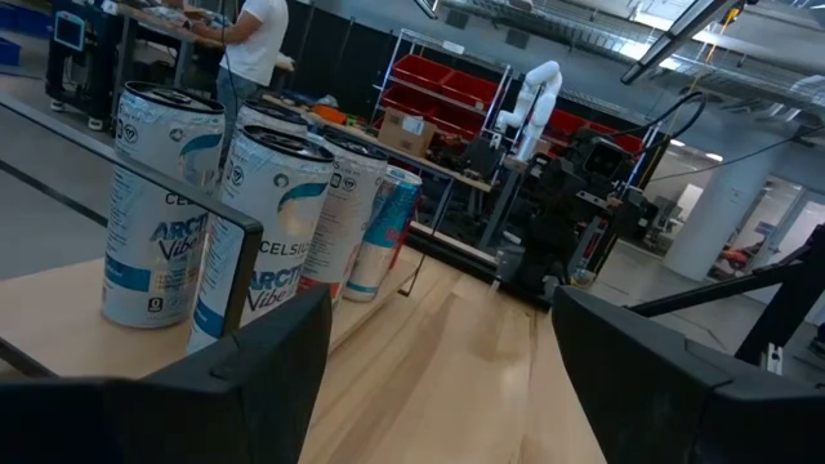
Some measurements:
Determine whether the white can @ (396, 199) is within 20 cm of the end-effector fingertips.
No
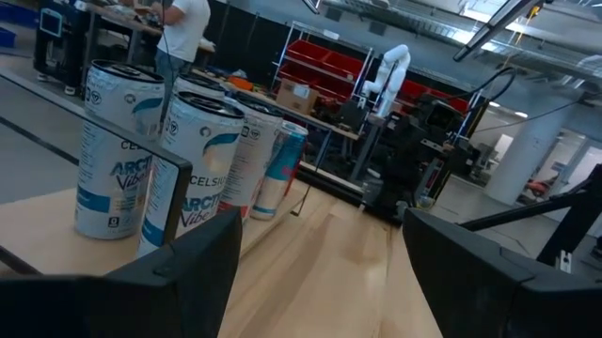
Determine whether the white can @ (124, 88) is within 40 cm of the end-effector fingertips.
Yes
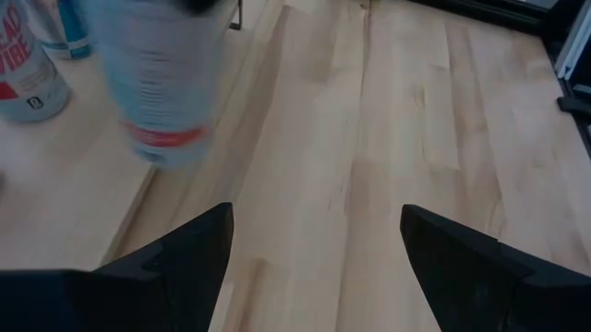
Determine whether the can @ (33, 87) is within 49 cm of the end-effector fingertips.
Yes
